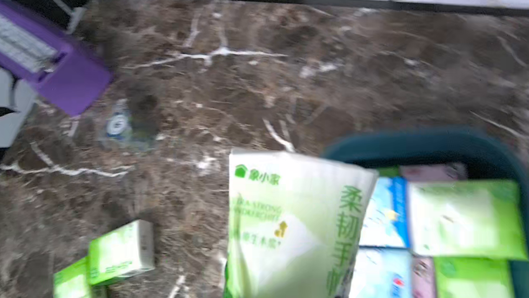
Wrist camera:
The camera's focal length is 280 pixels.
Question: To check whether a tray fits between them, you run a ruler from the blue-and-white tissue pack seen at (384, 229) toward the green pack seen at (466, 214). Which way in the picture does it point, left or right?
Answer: Right.

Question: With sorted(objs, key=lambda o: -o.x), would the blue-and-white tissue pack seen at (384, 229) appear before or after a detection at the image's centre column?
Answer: Before.

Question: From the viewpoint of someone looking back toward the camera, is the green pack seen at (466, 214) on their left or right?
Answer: Left.

